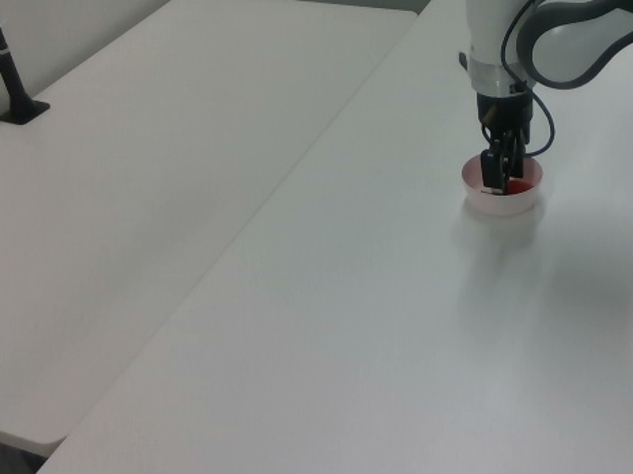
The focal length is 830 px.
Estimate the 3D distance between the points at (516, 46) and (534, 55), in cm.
10.5
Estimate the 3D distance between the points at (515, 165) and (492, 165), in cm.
12.1
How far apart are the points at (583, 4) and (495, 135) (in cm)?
25.0
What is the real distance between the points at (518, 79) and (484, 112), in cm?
7.1
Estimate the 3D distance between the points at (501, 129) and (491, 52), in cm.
11.4
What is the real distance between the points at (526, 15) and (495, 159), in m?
0.192
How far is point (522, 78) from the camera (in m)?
1.042
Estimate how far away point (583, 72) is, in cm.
91.6
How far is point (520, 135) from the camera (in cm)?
113.6
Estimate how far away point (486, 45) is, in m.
1.021
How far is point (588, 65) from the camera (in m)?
0.910
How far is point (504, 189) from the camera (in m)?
1.143
